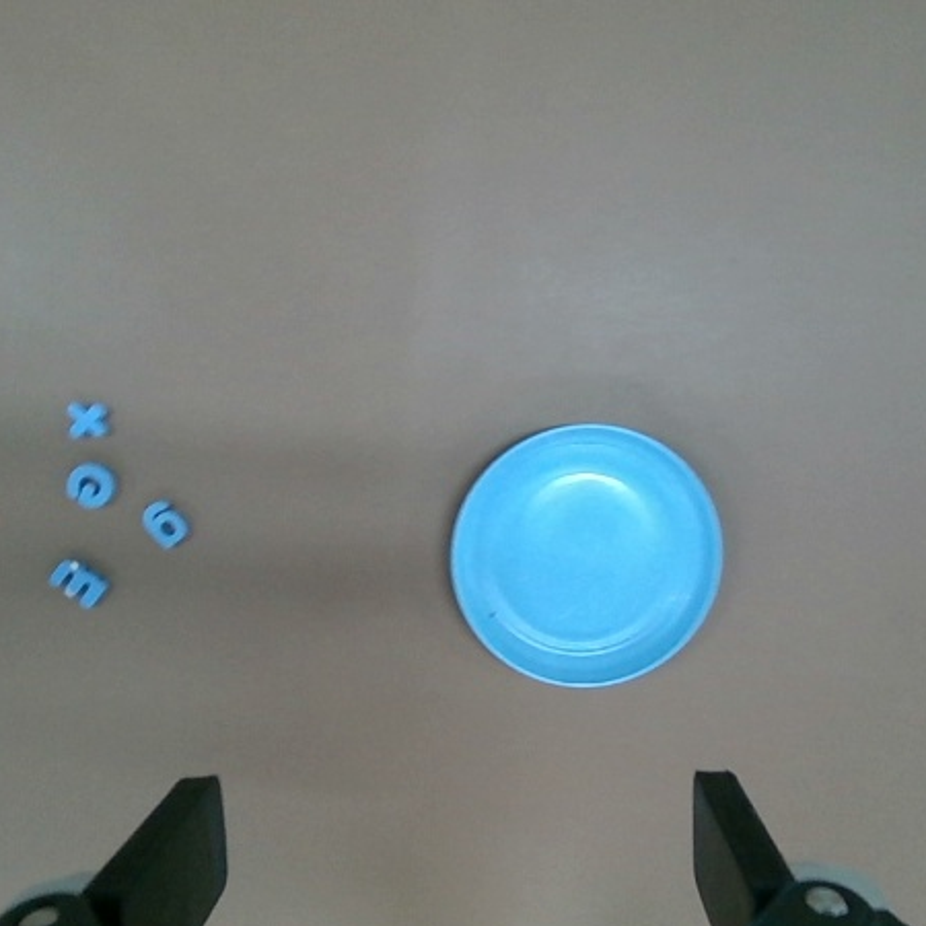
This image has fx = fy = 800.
Q1. Is the blue plate seen at x=585, y=540 at a distance of less than 20 cm from the tips of the gripper fingers?
A1. No.

